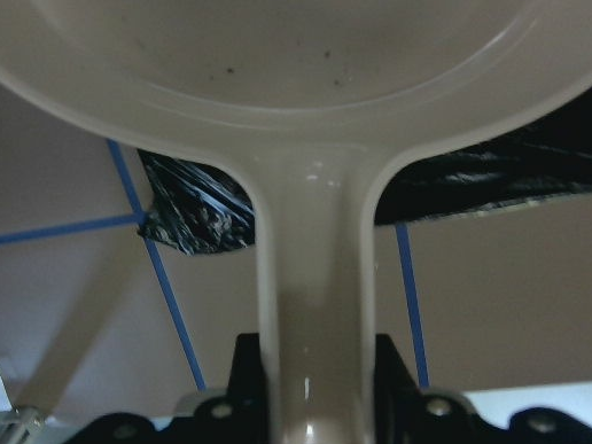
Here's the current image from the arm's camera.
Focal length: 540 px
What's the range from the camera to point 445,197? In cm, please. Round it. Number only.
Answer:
44
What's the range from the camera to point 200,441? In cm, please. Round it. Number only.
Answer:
10
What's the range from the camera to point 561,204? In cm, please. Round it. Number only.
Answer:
48
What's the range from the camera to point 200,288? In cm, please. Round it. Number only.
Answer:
55
